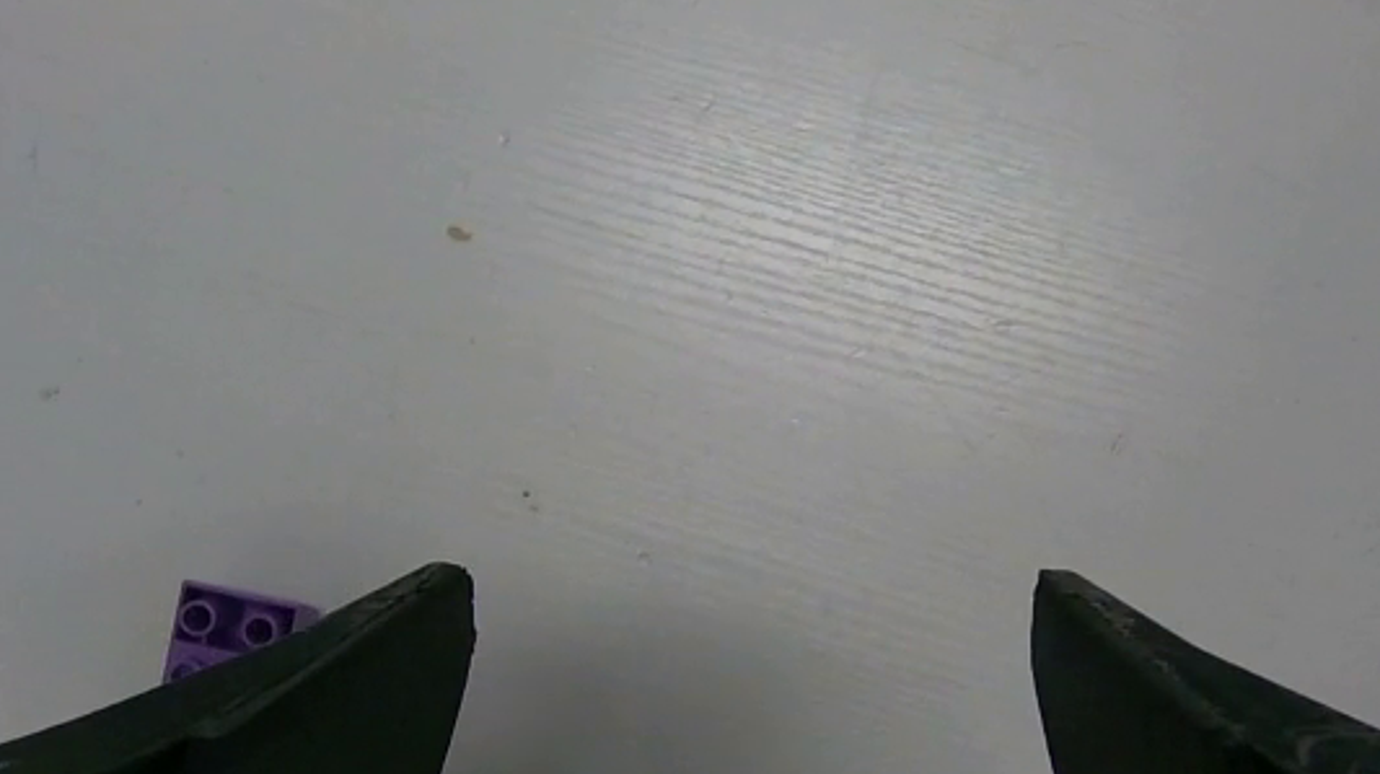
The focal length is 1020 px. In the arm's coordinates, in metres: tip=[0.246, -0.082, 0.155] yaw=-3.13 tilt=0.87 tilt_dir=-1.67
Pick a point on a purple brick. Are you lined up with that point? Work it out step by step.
Purple brick: at (229, 622)
Where the gripper would land if it went straight down: (705, 525)
Error right in the picture ≈ -0.126 m
Error up in the picture ≈ -0.025 m
Picture right, in the arm's axes = (cos(yaw), sin(yaw)) = (cos(-3.13), sin(-3.13)) = (-1.000, -0.012)
Picture up, in the arm's axes = (-sin(yaw), cos(yaw)) = (0.012, -1.000)
Move = error right × picture right + error up × picture up = -0.126 × (-1.000, -0.012) + (-0.025) × (0.012, -1.000) = (0.126, 0.027) m
Goal = tip + move = (0.246, -0.082) + (0.126, 0.027) = (0.372, -0.055) m
Length of the move = √(0.126² + 0.027²) = 0.129 m
Lined up (within 0.02 m)? 0.129 ≥ 0.02, so no
